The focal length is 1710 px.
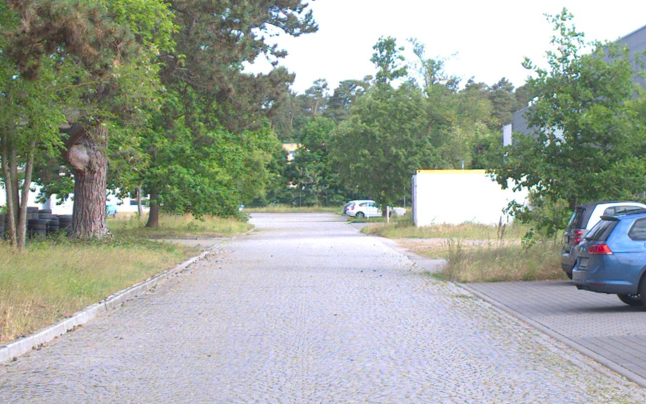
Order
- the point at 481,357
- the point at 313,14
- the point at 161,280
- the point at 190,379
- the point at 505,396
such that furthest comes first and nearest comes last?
the point at 313,14 → the point at 161,280 → the point at 481,357 → the point at 190,379 → the point at 505,396

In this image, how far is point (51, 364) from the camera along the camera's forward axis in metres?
16.8

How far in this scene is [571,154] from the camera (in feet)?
120

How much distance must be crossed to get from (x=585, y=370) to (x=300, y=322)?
19.2 ft

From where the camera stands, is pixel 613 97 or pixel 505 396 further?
pixel 613 97

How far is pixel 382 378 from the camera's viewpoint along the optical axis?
1500cm

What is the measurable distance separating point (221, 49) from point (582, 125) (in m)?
9.57

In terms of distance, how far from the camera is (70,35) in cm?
2304

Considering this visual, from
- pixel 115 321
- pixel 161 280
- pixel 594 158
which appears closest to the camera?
pixel 115 321

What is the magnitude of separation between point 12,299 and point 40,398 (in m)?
8.97

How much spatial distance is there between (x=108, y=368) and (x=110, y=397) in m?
2.06

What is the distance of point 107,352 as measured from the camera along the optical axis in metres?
18.0

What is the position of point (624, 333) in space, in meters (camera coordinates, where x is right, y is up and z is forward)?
(3.78, -1.63, 21.43)

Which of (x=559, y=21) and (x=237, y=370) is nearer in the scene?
(x=237, y=370)

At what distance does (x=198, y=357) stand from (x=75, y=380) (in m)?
2.59

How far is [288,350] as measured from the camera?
17634mm

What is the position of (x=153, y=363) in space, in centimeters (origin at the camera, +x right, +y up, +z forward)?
(-168, -158, 1684)

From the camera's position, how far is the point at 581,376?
15.9 meters

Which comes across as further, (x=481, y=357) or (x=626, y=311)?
(x=626, y=311)

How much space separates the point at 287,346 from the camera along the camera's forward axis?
1832 cm

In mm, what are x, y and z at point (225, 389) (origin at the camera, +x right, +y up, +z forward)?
(-808, -1542, 14065)

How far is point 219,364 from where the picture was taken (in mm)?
16422

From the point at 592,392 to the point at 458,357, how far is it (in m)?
3.03
